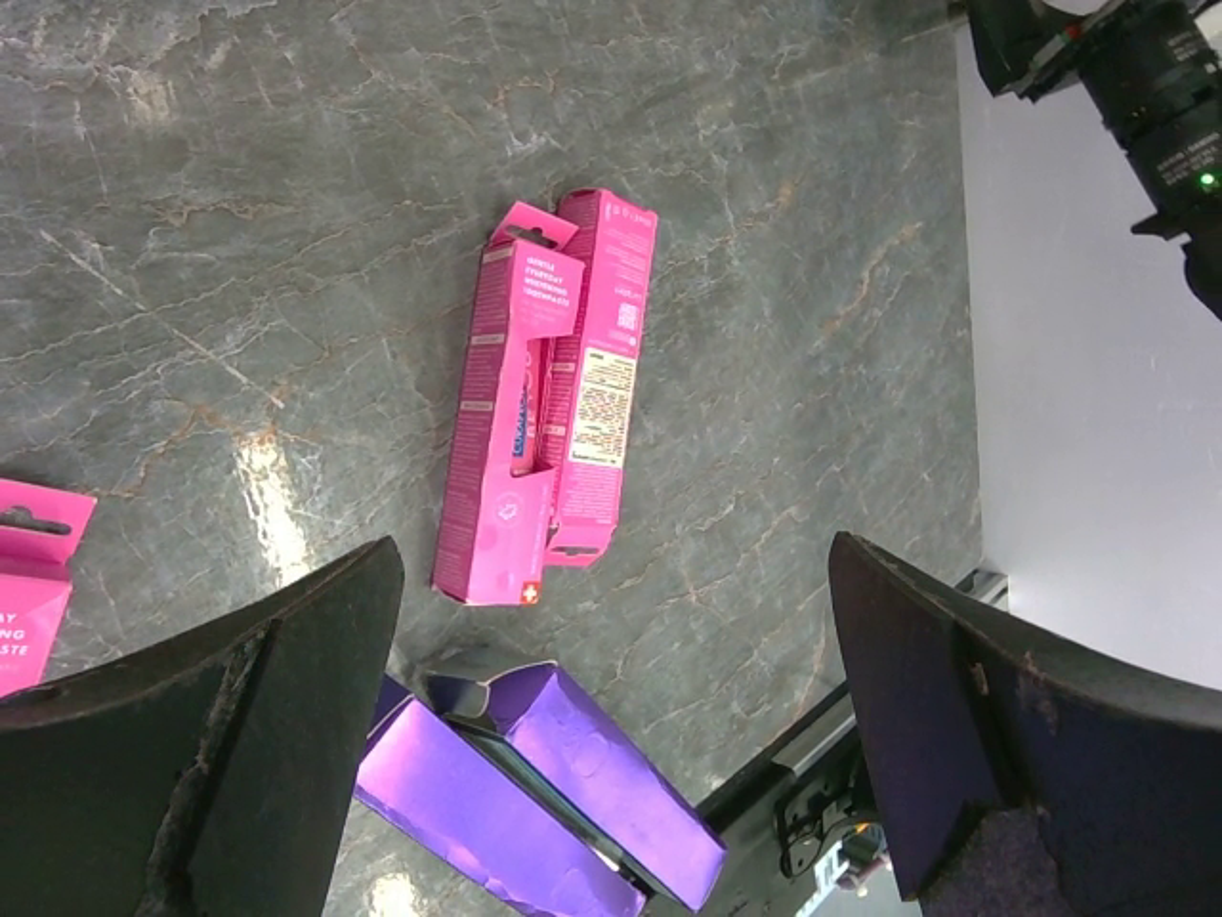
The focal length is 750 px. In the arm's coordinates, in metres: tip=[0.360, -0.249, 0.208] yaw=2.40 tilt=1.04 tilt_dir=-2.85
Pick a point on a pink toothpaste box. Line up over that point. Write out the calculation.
Pink toothpaste box: at (44, 520)
Spot straight below the gripper: (293, 495)
Gap right in the picture ≈ -0.080 m
Gap up in the picture ≈ -0.003 m
Picture right, in the arm's axes = (cos(yaw), sin(yaw)) = (cos(2.40), sin(2.40)) = (-0.737, 0.675)
Picture up, in the arm's axes = (-sin(yaw), cos(yaw)) = (-0.675, -0.737)
Move = gap right × picture right + gap up × picture up = -0.080 × (-0.737, 0.675) + (-0.003) × (-0.675, -0.737) = (0.061, -0.052) m
New position = tip + move = (0.360, -0.249) + (0.061, -0.052) = (0.421, -0.301) m
Distance to move = √(0.061² + (-0.052)²) = 0.080 m
Lined up already (within 0.02 m)? 0.080 ≥ 0.02, so no
